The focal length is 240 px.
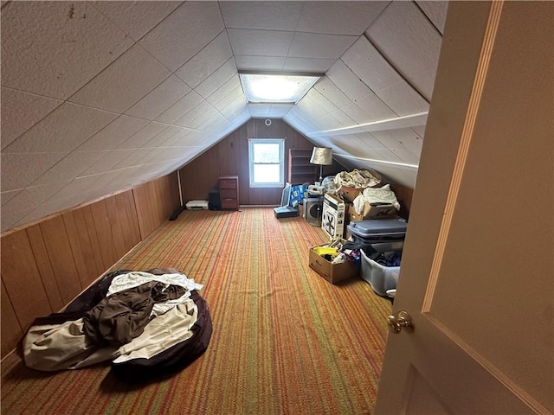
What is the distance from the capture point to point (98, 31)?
0.67 m

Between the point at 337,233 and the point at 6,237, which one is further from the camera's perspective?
the point at 337,233

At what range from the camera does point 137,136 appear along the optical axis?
5.14ft

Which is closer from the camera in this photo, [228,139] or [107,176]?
[107,176]

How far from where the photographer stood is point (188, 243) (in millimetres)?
3350

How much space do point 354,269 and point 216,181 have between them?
3.56 m

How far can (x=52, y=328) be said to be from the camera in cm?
162

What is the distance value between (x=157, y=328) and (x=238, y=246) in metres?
1.65

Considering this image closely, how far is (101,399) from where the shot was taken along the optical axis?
1.33 metres

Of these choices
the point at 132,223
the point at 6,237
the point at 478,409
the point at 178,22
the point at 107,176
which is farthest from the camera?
the point at 132,223

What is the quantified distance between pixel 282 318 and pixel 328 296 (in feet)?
1.68

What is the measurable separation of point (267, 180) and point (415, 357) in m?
4.76

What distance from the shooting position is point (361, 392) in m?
1.38

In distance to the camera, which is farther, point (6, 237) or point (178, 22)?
point (6, 237)

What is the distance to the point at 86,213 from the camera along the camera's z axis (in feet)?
7.53

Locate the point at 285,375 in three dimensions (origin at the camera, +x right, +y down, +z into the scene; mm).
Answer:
(51, 1047, 1473)

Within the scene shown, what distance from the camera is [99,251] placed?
2492mm

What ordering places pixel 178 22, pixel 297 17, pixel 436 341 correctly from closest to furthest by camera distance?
pixel 436 341 → pixel 178 22 → pixel 297 17

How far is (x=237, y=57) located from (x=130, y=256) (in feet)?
8.74

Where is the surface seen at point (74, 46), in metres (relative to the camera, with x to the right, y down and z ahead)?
(-0.56, -0.45, 0.66)

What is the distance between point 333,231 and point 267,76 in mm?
2216

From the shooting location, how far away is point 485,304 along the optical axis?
1.63ft

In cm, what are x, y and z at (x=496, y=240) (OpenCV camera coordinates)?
(43, 7, 47)
